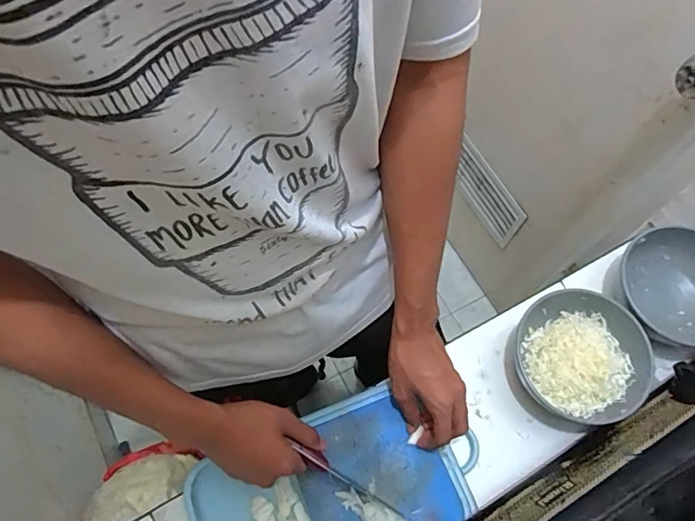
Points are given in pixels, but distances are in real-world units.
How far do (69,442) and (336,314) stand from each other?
3.044 feet

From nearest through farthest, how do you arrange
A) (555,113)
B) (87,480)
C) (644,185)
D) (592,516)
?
(592,516) < (644,185) < (555,113) < (87,480)

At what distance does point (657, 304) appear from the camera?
66.3cm

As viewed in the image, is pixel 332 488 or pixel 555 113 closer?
pixel 332 488

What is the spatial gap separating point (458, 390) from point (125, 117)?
0.409 meters

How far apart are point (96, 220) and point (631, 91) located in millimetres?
808

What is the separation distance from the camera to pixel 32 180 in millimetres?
262

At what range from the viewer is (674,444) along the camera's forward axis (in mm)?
496

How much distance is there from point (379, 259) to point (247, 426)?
8.49 inches

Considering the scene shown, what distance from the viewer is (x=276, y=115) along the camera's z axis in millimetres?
287

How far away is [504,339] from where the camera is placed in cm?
64.0

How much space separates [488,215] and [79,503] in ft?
3.841

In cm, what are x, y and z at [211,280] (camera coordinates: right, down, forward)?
(-10.2, 1.6, 37.5)

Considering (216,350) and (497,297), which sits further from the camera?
(497,297)

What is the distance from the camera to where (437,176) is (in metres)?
0.420

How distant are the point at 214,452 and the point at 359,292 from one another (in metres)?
0.215

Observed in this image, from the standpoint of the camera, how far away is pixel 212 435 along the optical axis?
1.510 ft

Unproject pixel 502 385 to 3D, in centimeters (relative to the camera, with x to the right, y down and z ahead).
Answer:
(20.2, 16.3, 62.4)

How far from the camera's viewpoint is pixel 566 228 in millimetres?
1052

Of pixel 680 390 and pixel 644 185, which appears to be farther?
pixel 644 185

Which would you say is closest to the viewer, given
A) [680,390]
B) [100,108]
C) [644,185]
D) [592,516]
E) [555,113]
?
[100,108]

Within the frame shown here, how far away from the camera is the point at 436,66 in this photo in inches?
14.78

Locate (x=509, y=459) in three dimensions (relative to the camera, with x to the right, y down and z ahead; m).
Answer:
(0.200, 0.245, 0.584)
